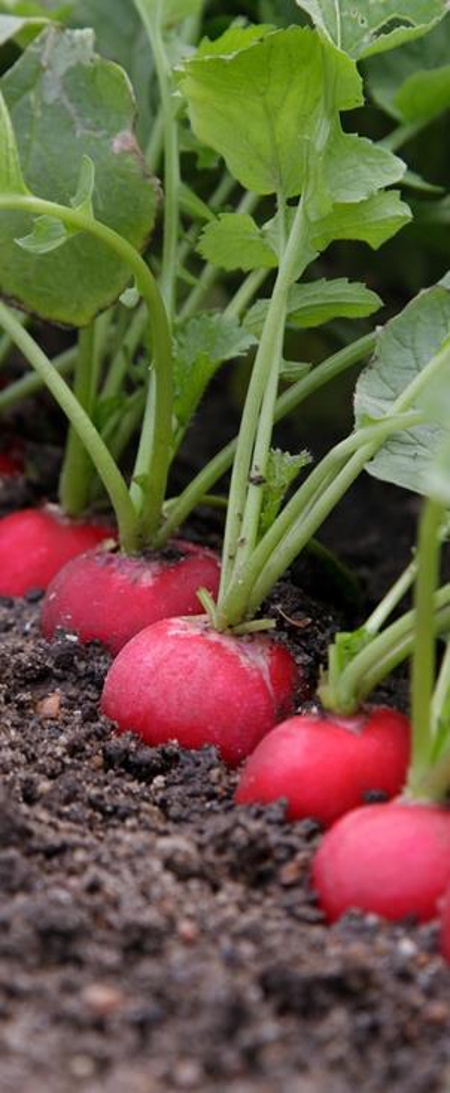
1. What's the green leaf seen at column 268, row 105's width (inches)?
around 1.1 inches
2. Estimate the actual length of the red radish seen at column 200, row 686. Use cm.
around 3.1 centimetres
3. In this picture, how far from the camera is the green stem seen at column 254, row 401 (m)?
around 0.401 metres
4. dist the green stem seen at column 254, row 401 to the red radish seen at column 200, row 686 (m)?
around 0.052 metres
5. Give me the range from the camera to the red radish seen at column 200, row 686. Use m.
around 0.385 metres
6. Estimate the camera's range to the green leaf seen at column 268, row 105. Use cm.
around 39.0 centimetres
